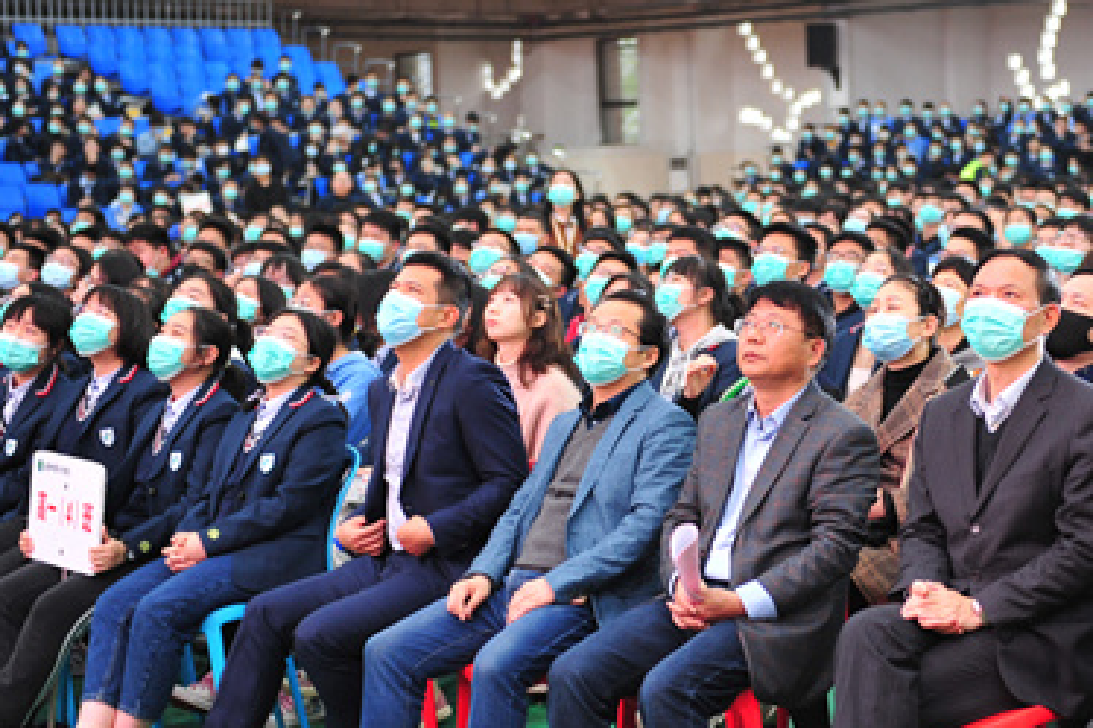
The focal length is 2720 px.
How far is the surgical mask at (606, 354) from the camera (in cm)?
602.1
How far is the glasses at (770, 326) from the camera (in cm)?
588.7
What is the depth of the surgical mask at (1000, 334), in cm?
530.4
